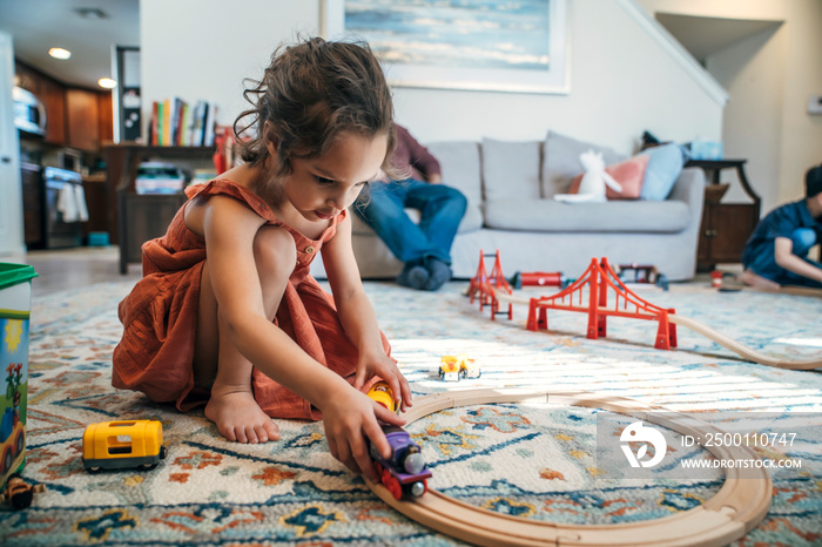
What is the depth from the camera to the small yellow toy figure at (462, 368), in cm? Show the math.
Opposite edges: (438, 370), (480, 366)
Real size parallel to the image plane ≈ 8.0 cm
Apparent size = sqrt((480 - 438)^2 + (370 - 366)^2) = 42 px
Focal length ≈ 540 px
Depth = focal length * real size / apparent size = 540 * 8.0 / 42 = 102.9 cm
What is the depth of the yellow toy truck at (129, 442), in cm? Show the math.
Opposite edges: (82, 446), (163, 442)
Real size parallel to the image plane ≈ 8.9 cm
Apparent size = sqrt((163 - 82)^2 + (446 - 442)^2) = 81 px
Depth = focal length * real size / apparent size = 540 * 8.9 / 81 = 59.3 cm
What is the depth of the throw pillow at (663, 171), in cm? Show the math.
Opposite edges: (663, 144), (663, 200)
Real size parallel to the image plane ≈ 30.1 cm
Apparent size = 200 - 144 = 56 px
Depth = focal length * real size / apparent size = 540 * 30.1 / 56 = 290.2 cm
